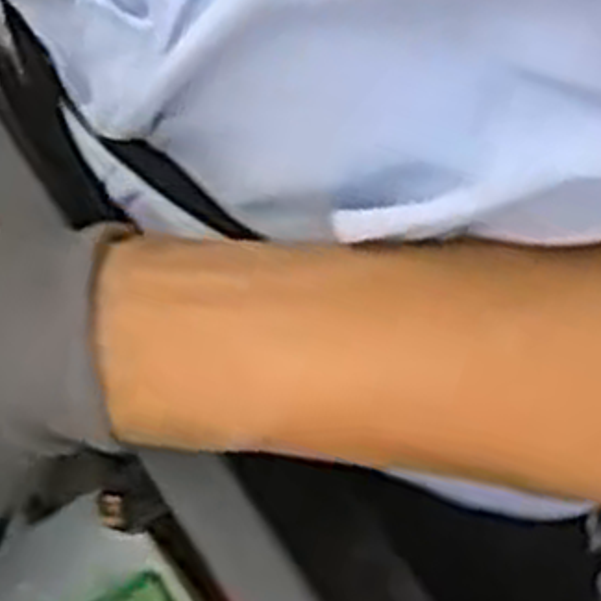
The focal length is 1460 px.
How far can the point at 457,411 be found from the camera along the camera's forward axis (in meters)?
0.348

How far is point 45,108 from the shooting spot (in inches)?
18.44

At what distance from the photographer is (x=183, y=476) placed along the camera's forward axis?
1.357ft

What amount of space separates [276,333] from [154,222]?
4.13 inches

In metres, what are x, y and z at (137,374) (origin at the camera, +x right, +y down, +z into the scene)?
(-0.041, 0.019, 0.369)

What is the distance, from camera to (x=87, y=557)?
48.4 cm

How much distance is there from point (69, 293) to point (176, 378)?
0.115ft

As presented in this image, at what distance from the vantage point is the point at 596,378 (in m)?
0.332

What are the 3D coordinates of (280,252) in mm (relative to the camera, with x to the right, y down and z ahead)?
(-5, -12, 383)

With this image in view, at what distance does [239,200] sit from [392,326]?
78mm

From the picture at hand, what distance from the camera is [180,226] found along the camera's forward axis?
0.453 metres

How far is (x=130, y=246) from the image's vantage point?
387mm

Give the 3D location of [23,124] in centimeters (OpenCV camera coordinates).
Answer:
(-8.7, -5.5, 46.7)

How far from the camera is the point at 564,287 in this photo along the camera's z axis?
1.146 feet

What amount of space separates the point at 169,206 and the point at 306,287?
0.092 meters

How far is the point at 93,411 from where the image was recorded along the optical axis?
0.363 metres
